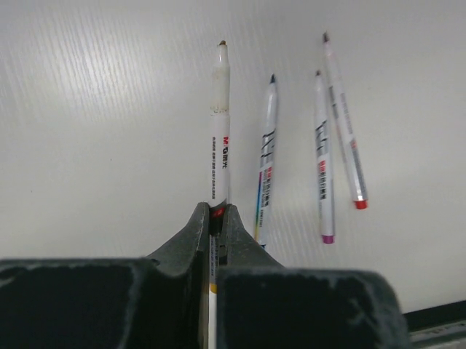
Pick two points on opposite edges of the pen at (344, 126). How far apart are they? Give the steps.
Real size ≈ 13.4 cm
Edge pixels: (324, 34), (362, 208)
Size in pixels = √((362 - 324)² + (208 - 34)²) = 178 px
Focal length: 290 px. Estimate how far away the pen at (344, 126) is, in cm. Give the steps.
Distance from the camera = focal length · real size / size in pixels = 290 · 13.4 / 178 = 21.8 cm
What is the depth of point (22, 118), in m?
0.204
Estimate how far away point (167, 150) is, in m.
0.213
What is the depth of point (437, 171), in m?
0.226
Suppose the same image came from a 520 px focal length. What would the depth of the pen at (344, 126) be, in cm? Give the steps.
Distance from the camera = focal length · real size / size in pixels = 520 · 13.4 / 178 = 39.1 cm
